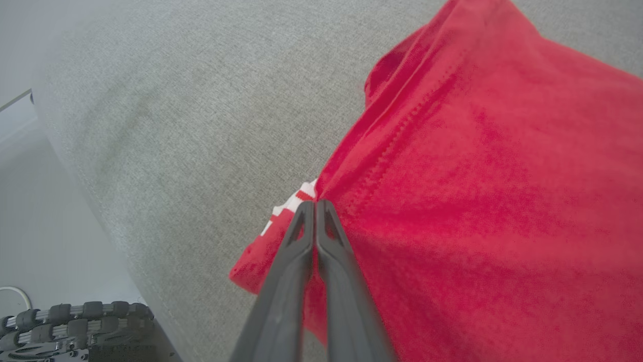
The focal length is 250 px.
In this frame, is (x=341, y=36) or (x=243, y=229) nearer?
(x=243, y=229)

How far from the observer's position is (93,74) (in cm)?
22.8

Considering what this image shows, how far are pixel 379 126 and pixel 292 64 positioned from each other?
0.073 m

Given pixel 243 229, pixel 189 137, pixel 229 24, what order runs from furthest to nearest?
pixel 229 24 > pixel 189 137 > pixel 243 229

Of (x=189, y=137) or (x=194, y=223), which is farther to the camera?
(x=189, y=137)

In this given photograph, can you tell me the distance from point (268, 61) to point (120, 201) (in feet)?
0.432

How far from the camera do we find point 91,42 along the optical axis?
0.259 meters

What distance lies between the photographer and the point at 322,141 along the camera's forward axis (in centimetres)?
13.6

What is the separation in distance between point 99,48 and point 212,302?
0.281 m

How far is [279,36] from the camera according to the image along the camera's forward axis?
18.3cm

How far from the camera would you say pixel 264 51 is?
179mm

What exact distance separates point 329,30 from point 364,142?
3.64 inches

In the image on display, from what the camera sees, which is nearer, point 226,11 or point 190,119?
point 190,119

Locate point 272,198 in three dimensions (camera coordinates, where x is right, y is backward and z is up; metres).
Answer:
(-0.025, -0.129, -0.009)

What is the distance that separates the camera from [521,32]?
14.8cm

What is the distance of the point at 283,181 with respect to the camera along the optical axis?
5.18 inches

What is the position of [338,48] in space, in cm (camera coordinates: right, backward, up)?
(1.1, -16.4, 8.3)

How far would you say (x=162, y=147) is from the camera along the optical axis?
16.6 centimetres

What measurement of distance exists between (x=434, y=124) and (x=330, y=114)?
0.188 feet

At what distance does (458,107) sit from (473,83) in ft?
0.057

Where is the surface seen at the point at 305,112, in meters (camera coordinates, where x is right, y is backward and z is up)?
(-0.009, -0.146, 0.039)

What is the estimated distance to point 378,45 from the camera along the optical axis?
0.159 m

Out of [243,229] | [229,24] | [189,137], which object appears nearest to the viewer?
[243,229]
